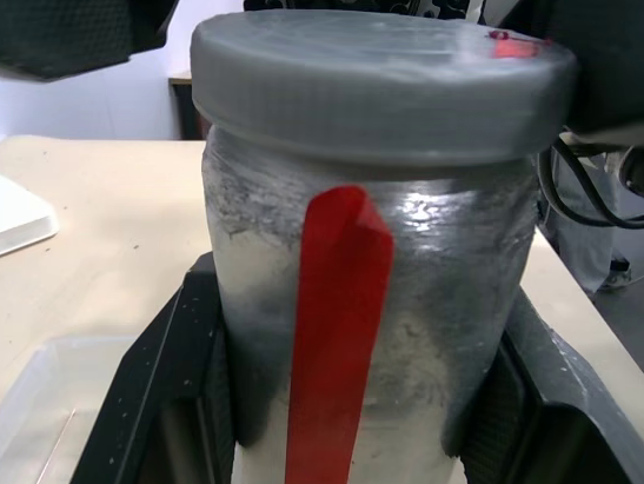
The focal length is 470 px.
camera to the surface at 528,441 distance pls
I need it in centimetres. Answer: Roughly 6.2 centimetres.
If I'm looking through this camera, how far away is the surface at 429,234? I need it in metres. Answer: Roughly 0.055 metres.
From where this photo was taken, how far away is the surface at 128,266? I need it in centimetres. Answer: Roughly 38.4 centimetres.
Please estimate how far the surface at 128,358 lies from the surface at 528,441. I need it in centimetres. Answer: Roughly 5.5 centimetres.
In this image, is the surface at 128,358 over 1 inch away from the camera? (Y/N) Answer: Y.
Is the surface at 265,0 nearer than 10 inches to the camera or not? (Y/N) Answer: Y.
